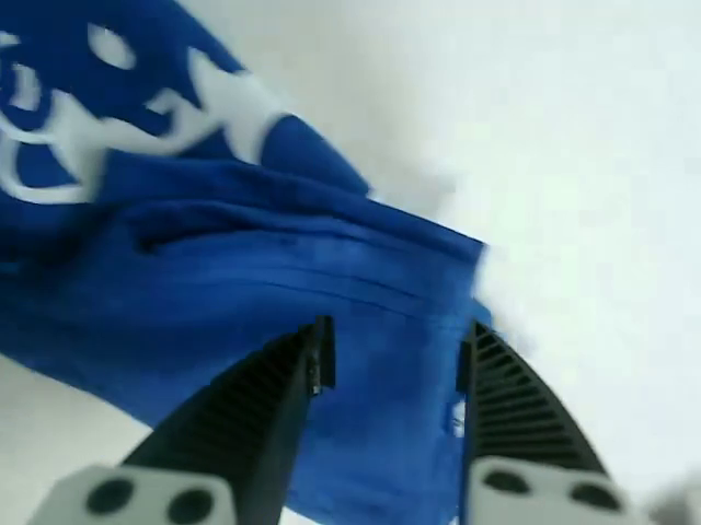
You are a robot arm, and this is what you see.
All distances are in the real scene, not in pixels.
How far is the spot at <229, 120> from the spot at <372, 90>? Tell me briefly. Estimated: 4.6 cm.
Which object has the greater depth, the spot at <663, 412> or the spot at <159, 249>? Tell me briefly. That's the spot at <663, 412>.
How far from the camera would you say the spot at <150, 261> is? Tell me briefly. Approximately 13.8 cm.
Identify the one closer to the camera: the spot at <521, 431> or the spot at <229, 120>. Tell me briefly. Pretty sure it's the spot at <521, 431>.
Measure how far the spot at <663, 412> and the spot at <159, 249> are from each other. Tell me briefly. That's roughly 19.6 cm.
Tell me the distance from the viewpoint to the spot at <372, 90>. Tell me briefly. 15.7 cm.
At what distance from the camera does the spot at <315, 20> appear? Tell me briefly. Estimated at 15.1 cm.
